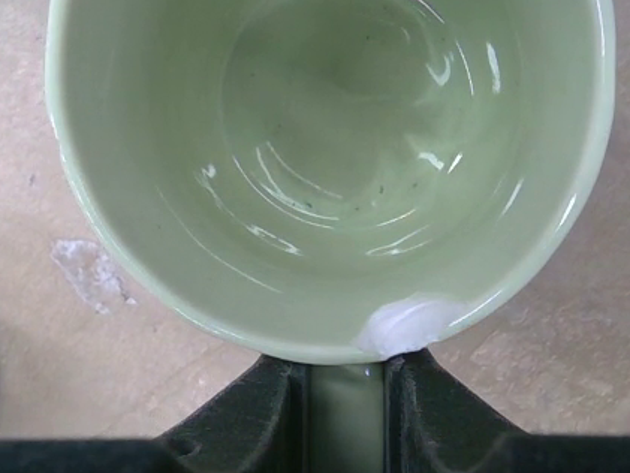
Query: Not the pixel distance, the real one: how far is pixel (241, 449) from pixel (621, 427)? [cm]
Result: Close to 21.9 centimetres.
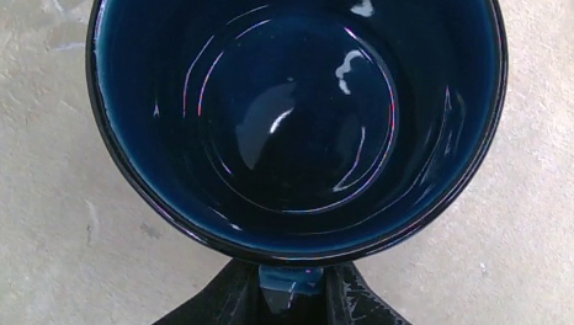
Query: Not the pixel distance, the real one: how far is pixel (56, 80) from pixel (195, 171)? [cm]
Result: Close to 8.2 centimetres.
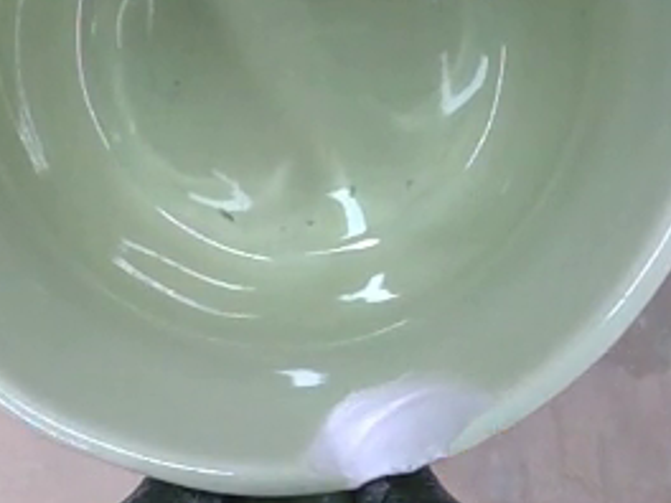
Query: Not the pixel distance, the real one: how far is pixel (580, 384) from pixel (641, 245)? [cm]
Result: Close to 23.0 centimetres.
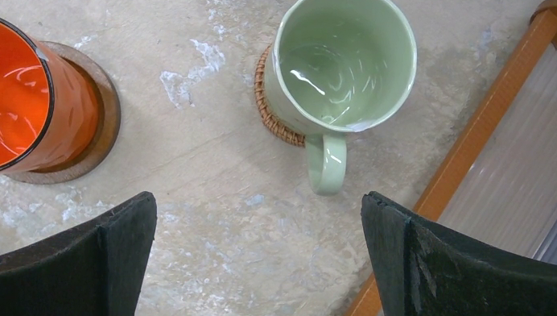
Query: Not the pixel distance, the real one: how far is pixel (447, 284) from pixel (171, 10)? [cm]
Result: Close to 28.2 centimetres.
